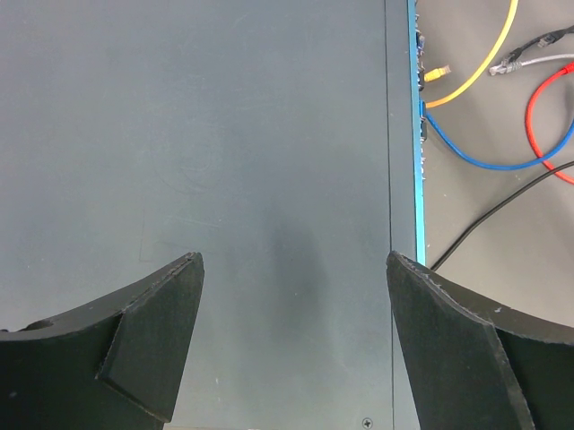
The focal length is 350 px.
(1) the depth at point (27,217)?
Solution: 0.216m
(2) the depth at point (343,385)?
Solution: 0.195m
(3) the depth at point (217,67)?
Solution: 0.233m
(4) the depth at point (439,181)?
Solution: 0.521m
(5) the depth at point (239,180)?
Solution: 0.218m
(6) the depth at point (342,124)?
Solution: 0.224m
